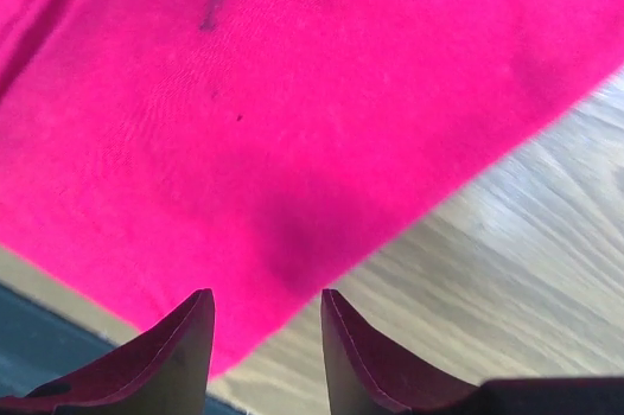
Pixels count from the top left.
- Exercise: find the lateral displacement from the fingertips to the red cloth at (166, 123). Give it in mm. Number only. Count left as positive.
= 33
- Along the approach vector, what's the offset from the TCP to the red cloth, in mm? Number only.
= 48
